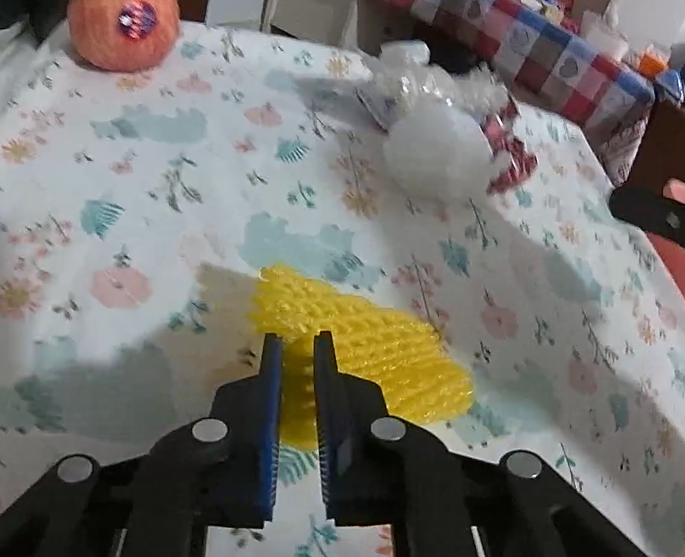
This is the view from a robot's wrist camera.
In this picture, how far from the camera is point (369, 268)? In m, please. 0.207 m
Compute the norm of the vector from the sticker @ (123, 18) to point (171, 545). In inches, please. 10.9 in
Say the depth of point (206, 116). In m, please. 0.245 m
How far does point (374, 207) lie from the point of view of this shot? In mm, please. 238 mm
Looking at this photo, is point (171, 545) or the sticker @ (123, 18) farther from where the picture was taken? the sticker @ (123, 18)
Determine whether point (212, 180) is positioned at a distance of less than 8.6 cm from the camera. no
